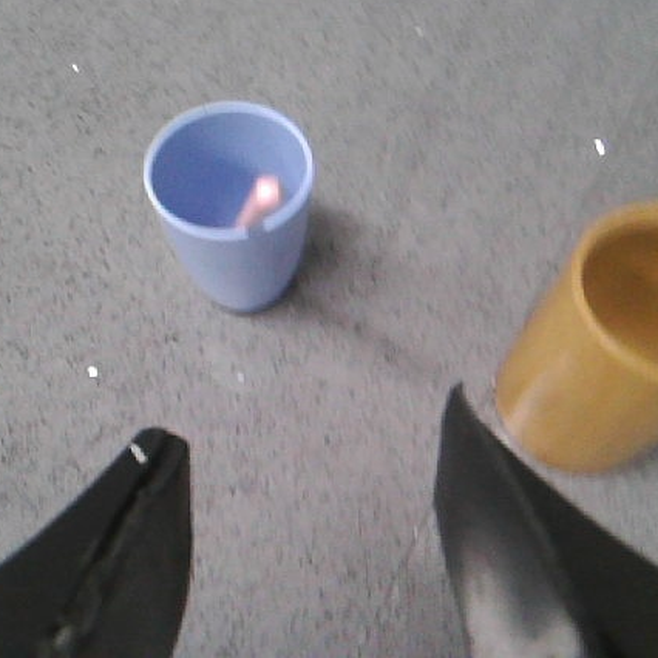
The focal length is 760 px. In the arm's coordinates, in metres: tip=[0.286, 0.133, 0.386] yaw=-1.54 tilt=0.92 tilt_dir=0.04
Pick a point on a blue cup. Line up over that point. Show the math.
Blue cup: pixel (204, 159)
Where the gripper would land: below the picture
Offset right in the picture ≈ -0.054 m
Offset up in the picture ≈ 0.217 m
Picture right, in the arm's axes = (cos(yaw), sin(yaw)) = (cos(-1.54), sin(-1.54)) = (0.031, -1.000)
Picture up, in the arm's axes = (-sin(yaw), cos(yaw)) = (1.000, 0.031)
Move = offset right × picture right + offset up × picture up = -0.054 × (0.031, -1.000) + 0.217 × (1.000, 0.031) = (0.215, 0.061) m
Target = tip + move = (0.286, 0.133) + (0.215, 0.061) = (0.501, 0.194) m
Length of the move = √(0.215² + 0.061²) = 0.223 m
Already lined up (within 0.02 m)? 0.223 ≥ 0.02, so no
